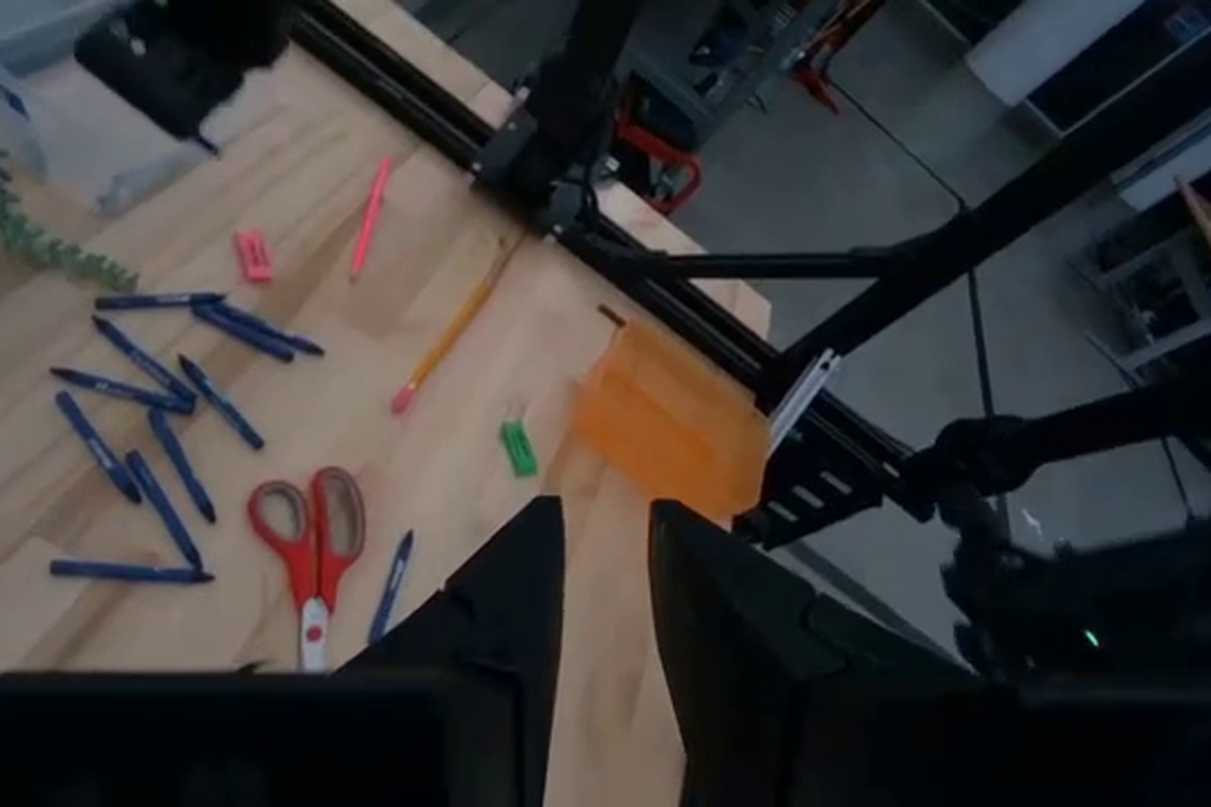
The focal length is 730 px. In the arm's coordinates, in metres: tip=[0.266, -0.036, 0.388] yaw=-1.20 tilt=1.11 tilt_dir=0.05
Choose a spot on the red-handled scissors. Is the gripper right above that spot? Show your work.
Red-handled scissors: pixel (308, 527)
Spot straight below the gripper: below the image
Gap right in the image ~ 0.040 m
Gap up in the image ~ 0.191 m
Image right, in the arm's axes = (cos(yaw), sin(yaw)) = (cos(-1.20), sin(-1.20)) = (0.362, -0.932)
Image up, in the arm's axes = (-sin(yaw), cos(yaw)) = (0.932, 0.362)
Move = gap right * image right + gap up * image up = 0.040 * (0.362, -0.932) + 0.191 * (0.932, 0.362) = (0.192, 0.032) m
Goal = tip + move = (0.266, -0.036) + (0.192, 0.032) = (0.458, -0.004) m
Distance to move = sqrt(0.192**2 + 0.032**2) = 0.195 m
Lined up (within 0.02 m)? 0.195 >= 0.02, so no
